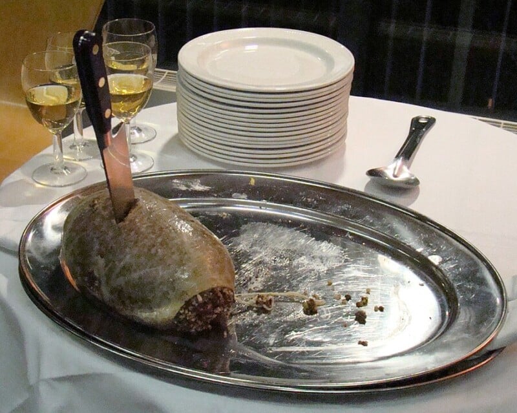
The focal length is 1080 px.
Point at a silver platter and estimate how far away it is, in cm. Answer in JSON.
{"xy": [310, 264], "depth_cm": 120.5}
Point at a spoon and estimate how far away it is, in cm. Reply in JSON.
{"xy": [404, 158], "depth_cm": 141.0}
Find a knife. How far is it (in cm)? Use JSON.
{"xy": [103, 121], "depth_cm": 107.4}
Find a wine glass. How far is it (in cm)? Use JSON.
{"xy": [53, 108], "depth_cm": 131.2}
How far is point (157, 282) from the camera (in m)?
1.07
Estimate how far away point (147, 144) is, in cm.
147.0
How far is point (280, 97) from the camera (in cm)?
136.1
